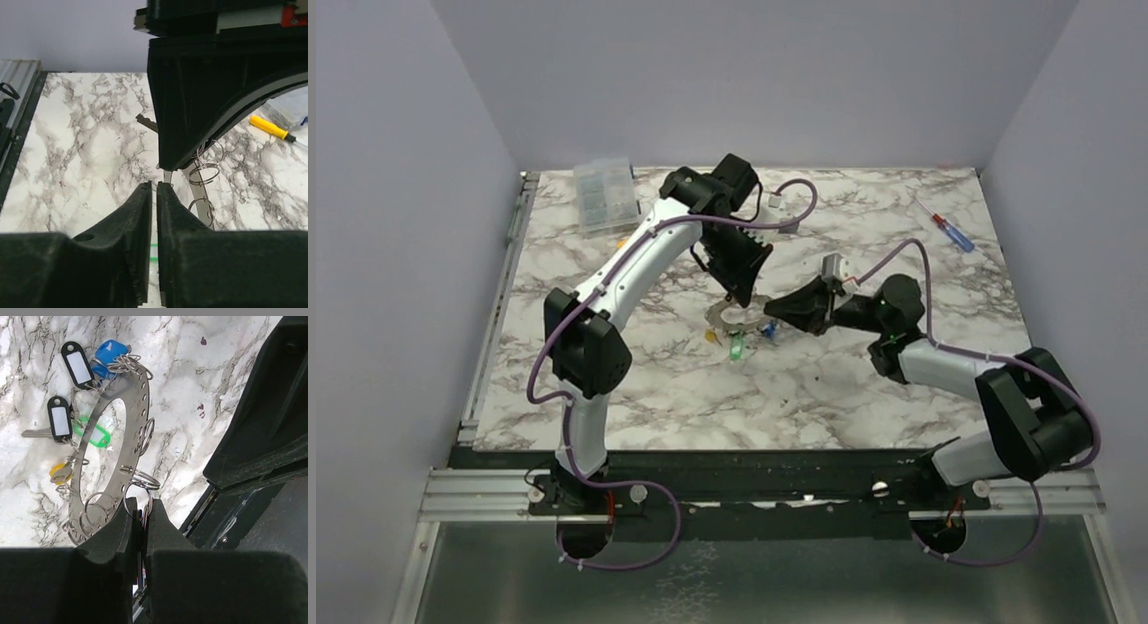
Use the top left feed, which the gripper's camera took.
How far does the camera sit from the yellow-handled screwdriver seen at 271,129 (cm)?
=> It's roughly 50.9 cm from the lens.
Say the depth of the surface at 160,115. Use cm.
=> I'd say 16.7 cm.
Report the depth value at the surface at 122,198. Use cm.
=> Approximately 38.1 cm.
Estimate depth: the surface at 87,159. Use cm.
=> The surface at 87,159 sits about 43.7 cm away.
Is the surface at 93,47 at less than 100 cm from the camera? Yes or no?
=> Yes
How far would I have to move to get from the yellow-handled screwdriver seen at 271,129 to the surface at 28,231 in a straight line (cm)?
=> I'd say 46.9 cm.
